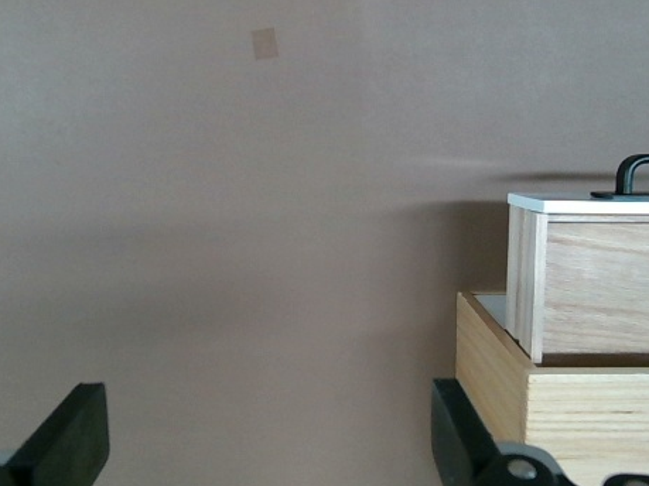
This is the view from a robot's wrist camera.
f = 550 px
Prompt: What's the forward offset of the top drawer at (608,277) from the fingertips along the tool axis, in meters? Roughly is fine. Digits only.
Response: 0.25

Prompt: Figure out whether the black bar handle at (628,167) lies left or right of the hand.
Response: right

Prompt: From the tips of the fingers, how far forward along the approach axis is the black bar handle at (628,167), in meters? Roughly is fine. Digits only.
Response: 0.27

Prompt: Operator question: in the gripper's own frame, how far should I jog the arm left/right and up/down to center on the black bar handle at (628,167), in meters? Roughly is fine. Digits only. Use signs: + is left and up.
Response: -0.26, 0.05

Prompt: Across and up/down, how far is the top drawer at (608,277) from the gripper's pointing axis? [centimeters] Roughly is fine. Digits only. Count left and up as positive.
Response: -24, -3

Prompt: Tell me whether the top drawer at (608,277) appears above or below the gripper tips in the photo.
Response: above

